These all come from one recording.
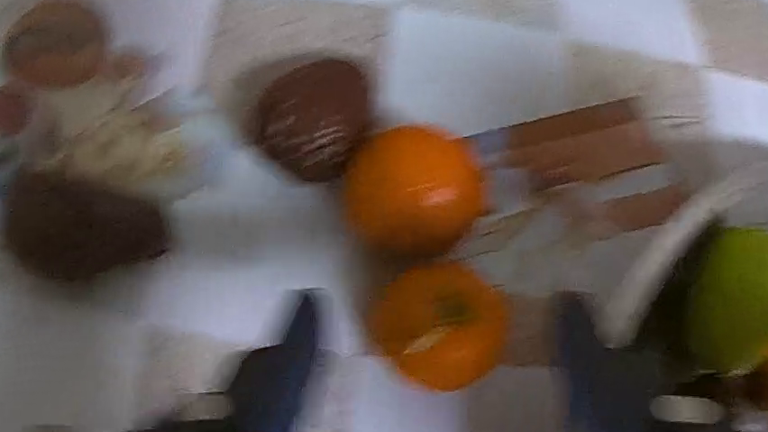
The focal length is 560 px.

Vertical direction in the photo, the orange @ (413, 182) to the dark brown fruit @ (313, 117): up.
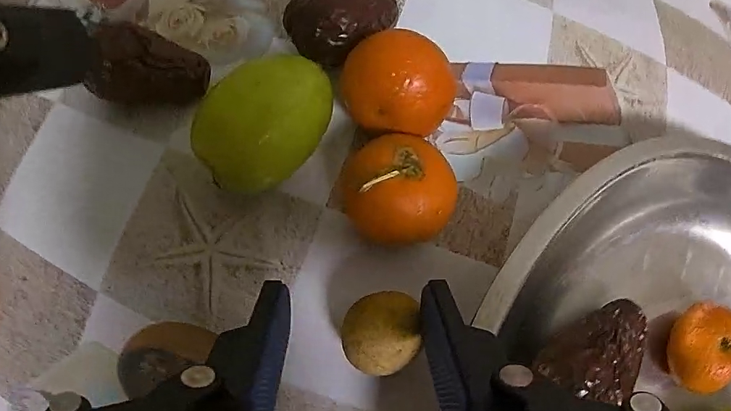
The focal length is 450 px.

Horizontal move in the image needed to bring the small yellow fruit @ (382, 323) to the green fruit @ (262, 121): left.
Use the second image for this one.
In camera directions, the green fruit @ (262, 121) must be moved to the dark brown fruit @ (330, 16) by 0.8 inches right, 1.6 inches up and 0.9 inches forward.
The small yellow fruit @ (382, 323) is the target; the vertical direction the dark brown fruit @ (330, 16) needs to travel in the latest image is down.
